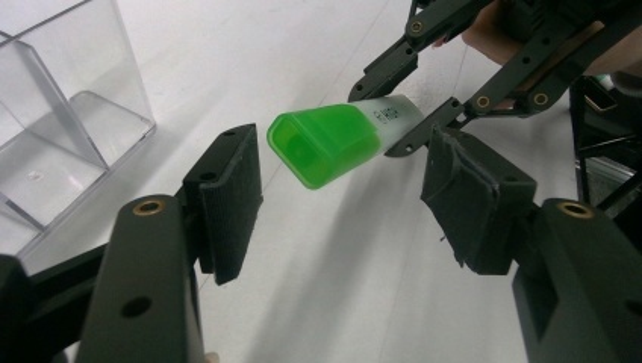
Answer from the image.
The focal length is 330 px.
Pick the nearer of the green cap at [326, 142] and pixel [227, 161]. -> Pixel [227, 161].
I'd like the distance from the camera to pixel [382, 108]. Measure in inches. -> About 5.8 in.
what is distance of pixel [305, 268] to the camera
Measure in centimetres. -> About 17.4 cm.
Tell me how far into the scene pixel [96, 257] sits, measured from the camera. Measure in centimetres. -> About 7.0 cm.
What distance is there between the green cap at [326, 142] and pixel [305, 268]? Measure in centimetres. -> About 9.1 cm.
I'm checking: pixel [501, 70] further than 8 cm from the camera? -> Yes.
